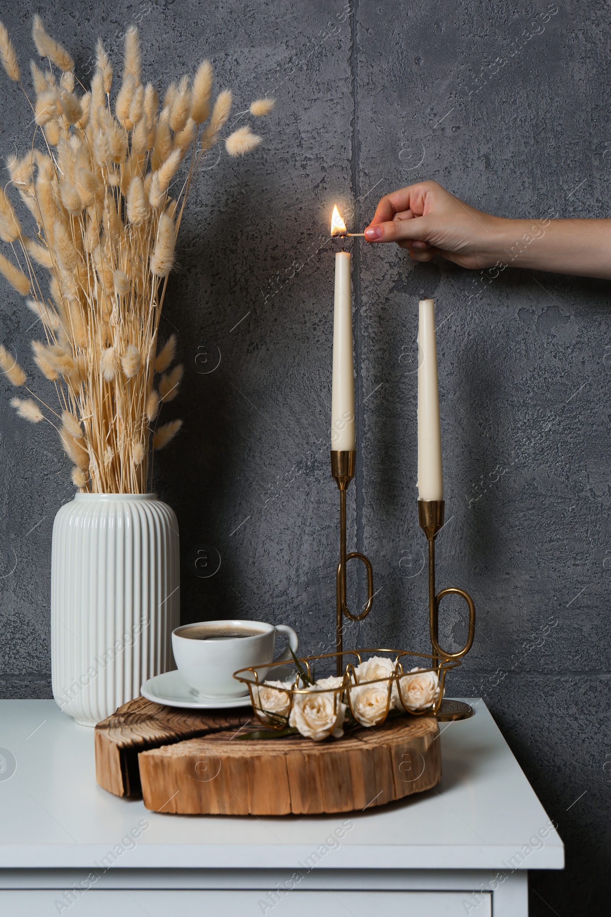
> how far is it the brass candlestick holder at (343, 482) to the white ribbed vase at (112, 600)
(Unit: centimeters) Use a full sentence.
A string stretched from the brass candlestick holder at (343, 482) to the white ribbed vase at (112, 600) would measure 25.4 cm.
> What gripper opening do I need for the unlit white candle at (429, 407) in centimeters? Use a full sentence.
For the unlit white candle at (429, 407), the width is 2.0 cm.
> Bigger object, the wooden tree slice tray at (260, 767) or the white coffee cup at (226, 653)? answer pls
Use a full sentence.
Comparing the wooden tree slice tray at (260, 767) and the white coffee cup at (226, 653), the one that measures more along its longest axis is the wooden tree slice tray.
